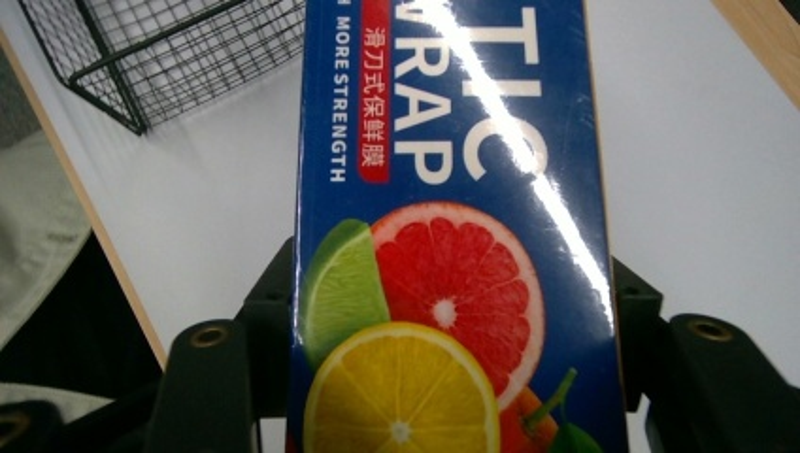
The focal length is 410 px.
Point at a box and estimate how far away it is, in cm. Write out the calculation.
Position in the image: (453, 325)
Edges: (297, 225), (604, 225)
Size in pixels = 604 - 297 = 307 px
Real size ~ 4.7 cm
Depth = focal length * real size / size in pixels = 410 * 4.7 / 307 = 6.3 cm
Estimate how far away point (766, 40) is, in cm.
35.1
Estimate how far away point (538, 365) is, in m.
0.059
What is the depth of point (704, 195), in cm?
30.8
